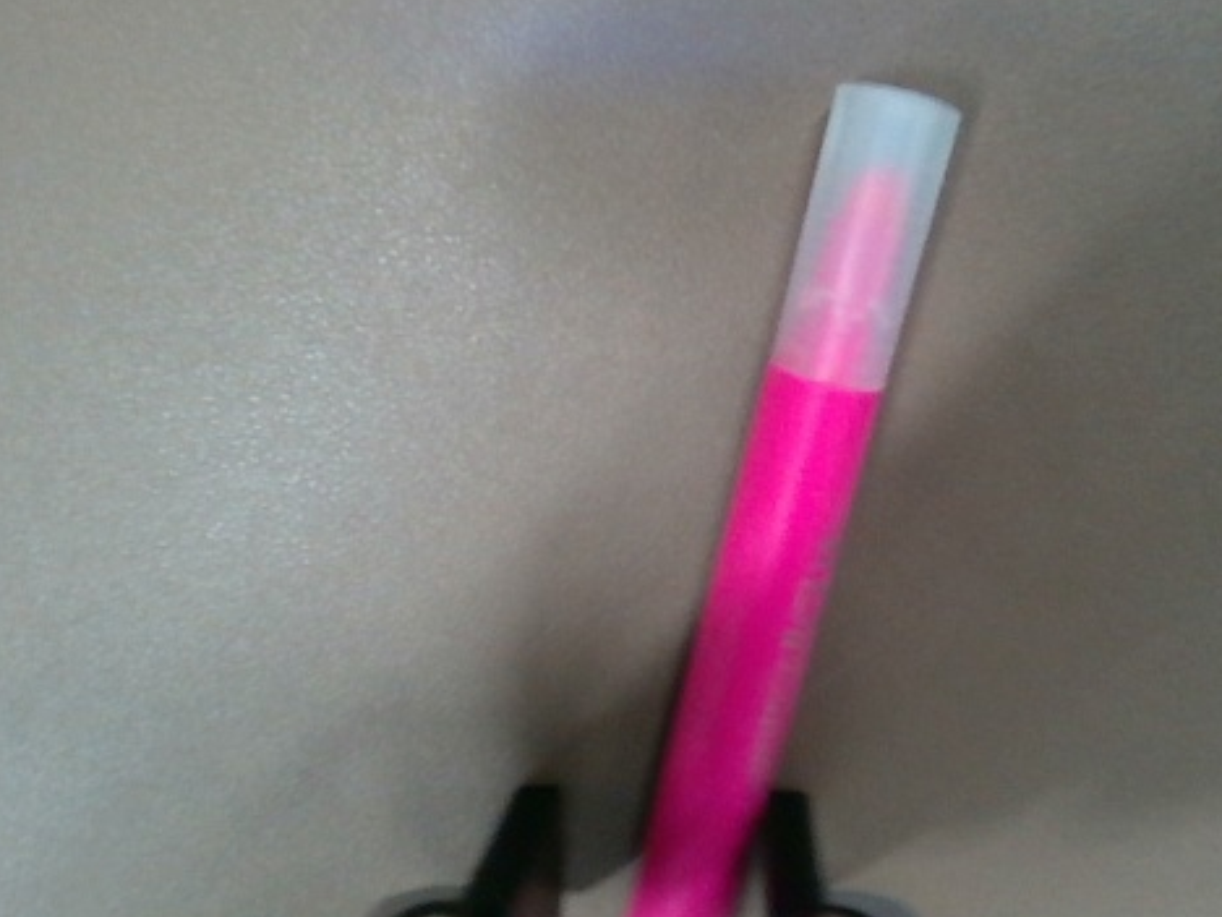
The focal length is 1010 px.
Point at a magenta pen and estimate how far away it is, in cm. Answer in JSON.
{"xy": [886, 152], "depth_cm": 12.3}
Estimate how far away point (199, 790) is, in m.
0.158
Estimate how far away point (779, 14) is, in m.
0.129
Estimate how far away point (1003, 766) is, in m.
0.155
